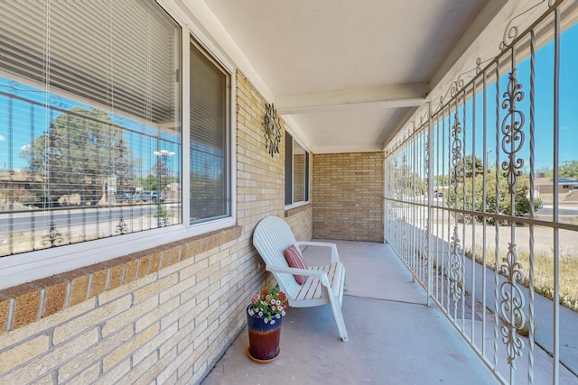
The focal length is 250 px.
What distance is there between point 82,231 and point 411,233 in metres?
3.96

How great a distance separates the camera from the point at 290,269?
88.1 inches

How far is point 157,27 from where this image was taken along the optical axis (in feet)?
4.76

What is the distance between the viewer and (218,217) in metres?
2.04

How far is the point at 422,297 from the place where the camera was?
3004mm

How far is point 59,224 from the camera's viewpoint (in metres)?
0.97

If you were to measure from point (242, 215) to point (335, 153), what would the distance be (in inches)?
182

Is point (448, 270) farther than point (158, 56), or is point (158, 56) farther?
point (448, 270)

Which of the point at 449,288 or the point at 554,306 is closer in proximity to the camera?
the point at 554,306

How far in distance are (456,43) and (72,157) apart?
265 centimetres

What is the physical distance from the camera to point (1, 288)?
0.77 meters

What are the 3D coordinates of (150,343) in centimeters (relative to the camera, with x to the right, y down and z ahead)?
(-73, 80, 130)

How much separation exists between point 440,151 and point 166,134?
2554 millimetres

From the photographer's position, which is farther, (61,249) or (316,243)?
(316,243)

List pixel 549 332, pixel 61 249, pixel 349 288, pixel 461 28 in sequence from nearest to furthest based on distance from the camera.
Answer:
pixel 61 249 < pixel 461 28 < pixel 549 332 < pixel 349 288

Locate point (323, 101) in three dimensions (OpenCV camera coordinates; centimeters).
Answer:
(43, -112, 303)

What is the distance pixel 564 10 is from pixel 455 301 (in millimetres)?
2058

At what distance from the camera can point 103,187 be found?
3.76 ft

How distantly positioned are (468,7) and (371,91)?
1.28m

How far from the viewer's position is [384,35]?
1915 millimetres

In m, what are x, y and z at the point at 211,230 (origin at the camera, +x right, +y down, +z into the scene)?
(-0.59, 0.29, 1.88)

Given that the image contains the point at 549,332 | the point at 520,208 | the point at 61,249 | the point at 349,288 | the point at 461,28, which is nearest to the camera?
the point at 61,249

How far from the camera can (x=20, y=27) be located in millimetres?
873
